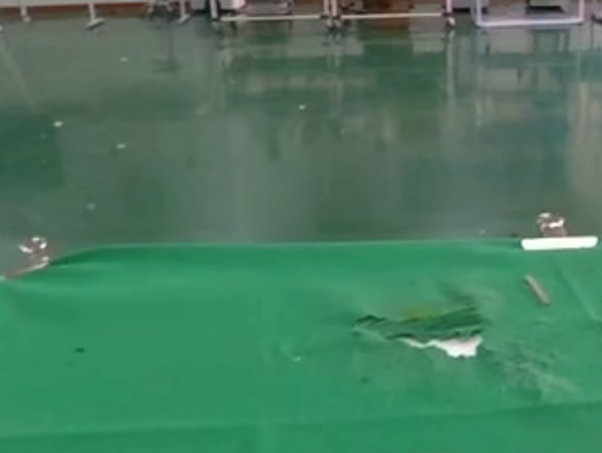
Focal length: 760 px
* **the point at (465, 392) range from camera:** 52.9 centimetres
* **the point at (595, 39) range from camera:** 449.7 centimetres
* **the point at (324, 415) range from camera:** 52.3 centimetres
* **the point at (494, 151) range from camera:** 293.4 centimetres
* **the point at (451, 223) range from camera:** 240.1 centimetres
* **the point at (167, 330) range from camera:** 64.5 centimetres
